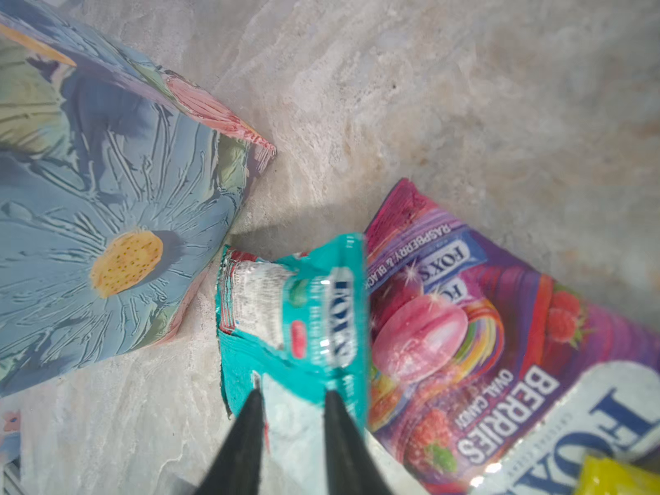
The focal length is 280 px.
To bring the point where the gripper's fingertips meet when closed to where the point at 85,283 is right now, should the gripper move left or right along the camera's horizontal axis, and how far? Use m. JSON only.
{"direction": "left", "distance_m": 0.091}

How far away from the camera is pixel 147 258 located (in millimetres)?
132

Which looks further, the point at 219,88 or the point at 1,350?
the point at 219,88

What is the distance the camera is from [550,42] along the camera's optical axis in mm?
157

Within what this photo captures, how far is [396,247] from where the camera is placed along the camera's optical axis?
0.533ft

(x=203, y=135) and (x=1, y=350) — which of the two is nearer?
(x=1, y=350)

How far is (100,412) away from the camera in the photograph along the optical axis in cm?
31.7

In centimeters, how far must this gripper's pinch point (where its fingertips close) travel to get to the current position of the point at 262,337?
7.0

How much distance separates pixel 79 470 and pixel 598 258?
579 millimetres

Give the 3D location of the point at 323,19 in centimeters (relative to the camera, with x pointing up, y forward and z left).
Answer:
(15.4, 20.1, 0.6)

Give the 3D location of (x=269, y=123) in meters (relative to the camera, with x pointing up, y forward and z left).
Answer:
(0.094, 0.219, 0.050)

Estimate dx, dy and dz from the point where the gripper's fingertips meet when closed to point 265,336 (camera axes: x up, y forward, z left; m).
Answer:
(0.002, 0.063, 0.024)

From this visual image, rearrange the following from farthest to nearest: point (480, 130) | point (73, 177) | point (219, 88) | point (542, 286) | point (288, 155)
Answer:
1. point (219, 88)
2. point (288, 155)
3. point (480, 130)
4. point (542, 286)
5. point (73, 177)

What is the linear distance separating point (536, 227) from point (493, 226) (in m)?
0.02

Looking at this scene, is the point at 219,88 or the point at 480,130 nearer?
the point at 480,130

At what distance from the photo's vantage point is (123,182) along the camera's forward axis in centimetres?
10.5

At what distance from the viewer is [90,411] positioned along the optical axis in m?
0.33

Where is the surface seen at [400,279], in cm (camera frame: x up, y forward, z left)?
(-1.6, 15.8, -3.7)

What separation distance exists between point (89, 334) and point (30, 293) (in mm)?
46

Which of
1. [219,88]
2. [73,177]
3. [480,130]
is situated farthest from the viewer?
[219,88]

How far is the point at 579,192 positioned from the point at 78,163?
22.0cm

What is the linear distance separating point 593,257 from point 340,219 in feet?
0.43

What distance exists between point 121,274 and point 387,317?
0.454 ft

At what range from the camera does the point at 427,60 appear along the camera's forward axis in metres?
0.18

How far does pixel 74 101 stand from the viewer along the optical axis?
0.277ft

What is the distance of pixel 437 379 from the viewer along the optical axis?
148 millimetres

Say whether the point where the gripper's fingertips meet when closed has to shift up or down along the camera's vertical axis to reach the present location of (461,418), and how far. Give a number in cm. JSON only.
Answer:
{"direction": "down", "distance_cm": 2.8}
